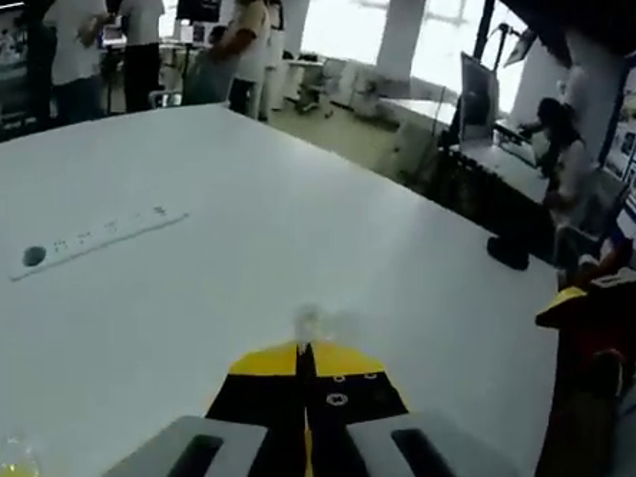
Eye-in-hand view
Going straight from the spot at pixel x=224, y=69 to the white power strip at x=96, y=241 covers 193.0 centimetres.
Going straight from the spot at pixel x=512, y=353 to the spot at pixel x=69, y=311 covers 53.3 centimetres.
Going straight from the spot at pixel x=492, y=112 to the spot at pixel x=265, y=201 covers 76.6 centimetres.
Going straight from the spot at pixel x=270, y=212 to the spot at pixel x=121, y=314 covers 28.5 centimetres.
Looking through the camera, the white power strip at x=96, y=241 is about 33.3 centimetres away.
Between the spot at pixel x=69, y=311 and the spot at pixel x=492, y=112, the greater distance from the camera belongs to the spot at pixel x=492, y=112.
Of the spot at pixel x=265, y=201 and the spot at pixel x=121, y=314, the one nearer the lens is the spot at pixel x=121, y=314.
